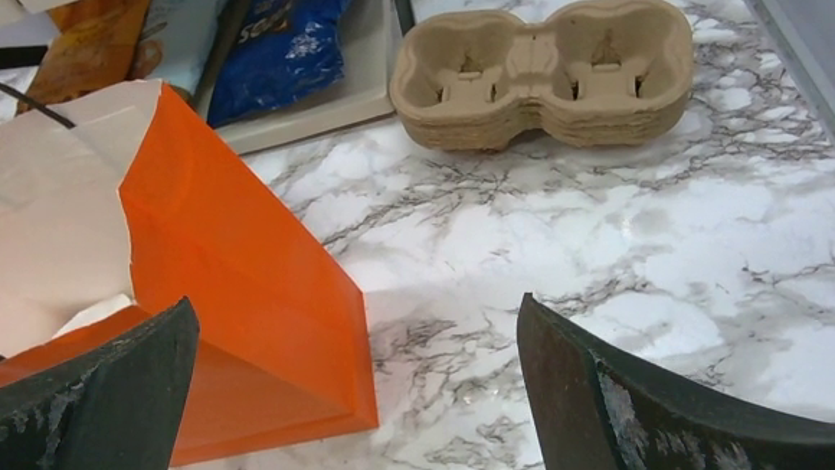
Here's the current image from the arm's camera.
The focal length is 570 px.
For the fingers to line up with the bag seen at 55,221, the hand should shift 18.6 cm to the left.
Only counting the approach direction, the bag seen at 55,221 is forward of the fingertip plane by 14.8 cm.
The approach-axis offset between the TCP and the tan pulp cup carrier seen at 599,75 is 30.7 cm.
